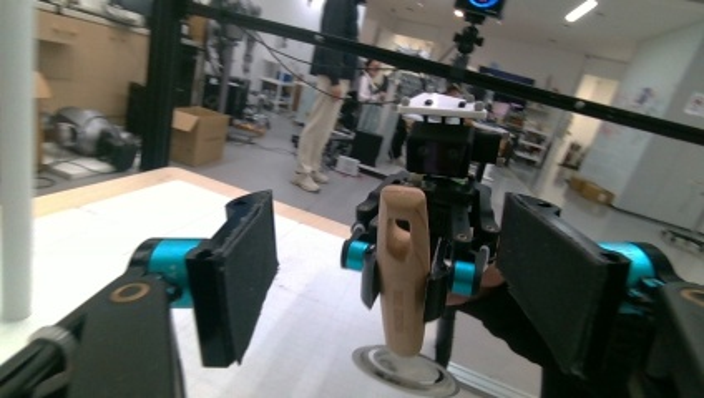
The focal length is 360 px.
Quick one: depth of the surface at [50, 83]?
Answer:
About 229.6cm.
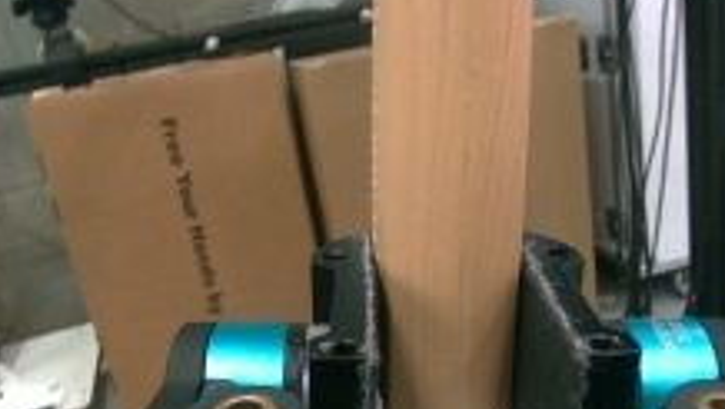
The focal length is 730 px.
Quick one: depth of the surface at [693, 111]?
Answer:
About 134.1cm.
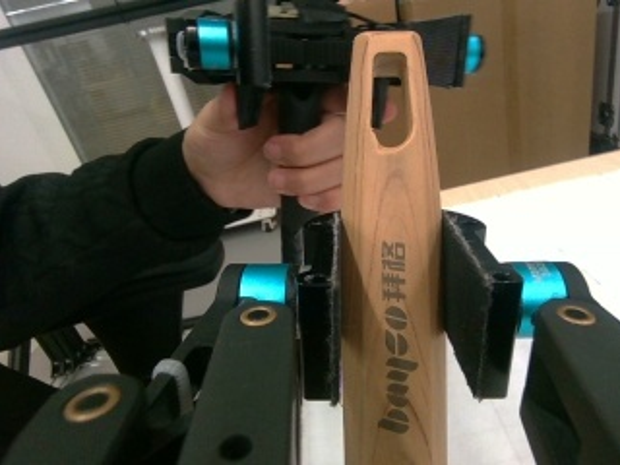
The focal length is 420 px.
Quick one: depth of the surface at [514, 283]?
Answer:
About 6.5cm.
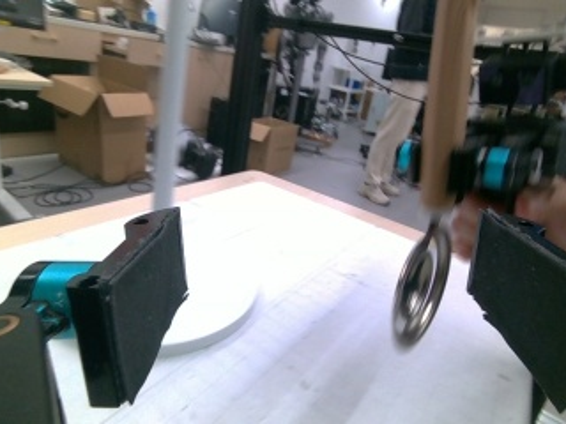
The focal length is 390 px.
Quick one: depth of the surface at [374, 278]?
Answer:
About 49.3cm.
